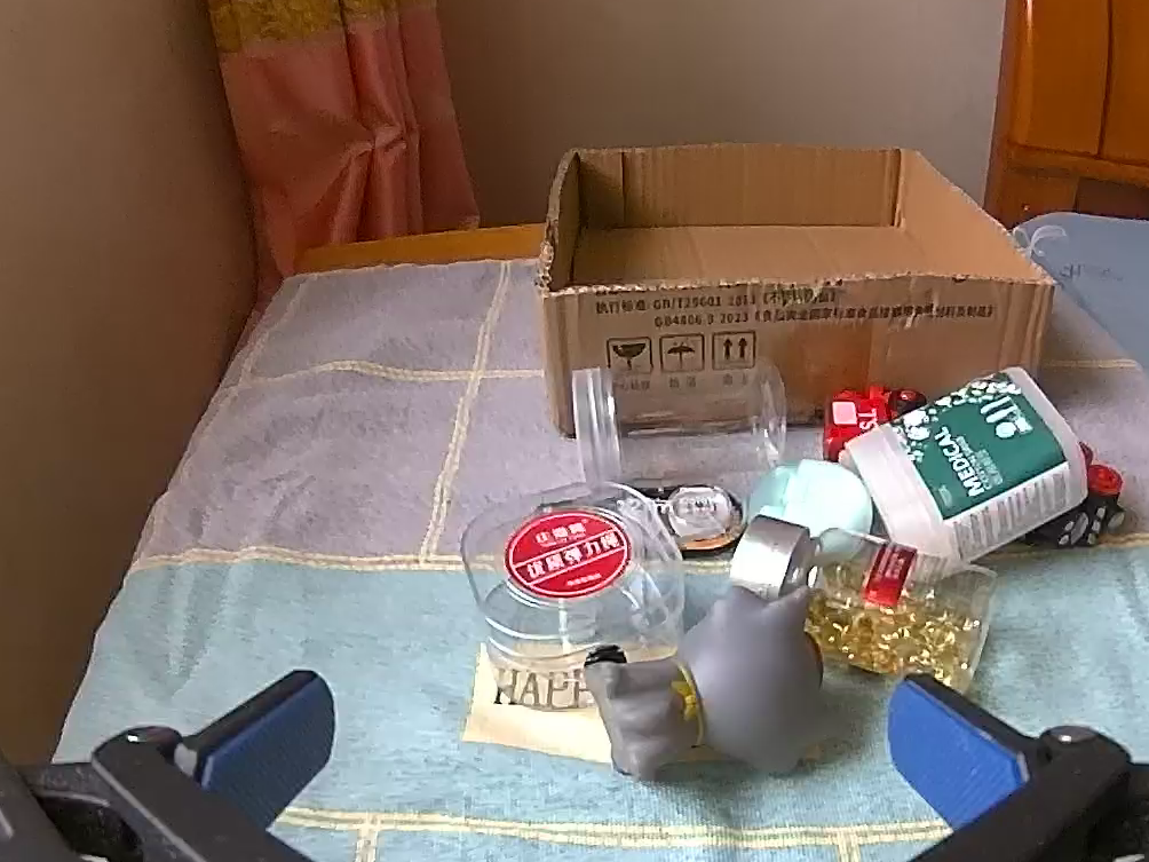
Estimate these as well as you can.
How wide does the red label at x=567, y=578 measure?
~0.045 m.
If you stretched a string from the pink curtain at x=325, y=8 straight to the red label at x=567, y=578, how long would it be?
~0.663 m.
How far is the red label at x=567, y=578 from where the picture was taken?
~0.284 m.
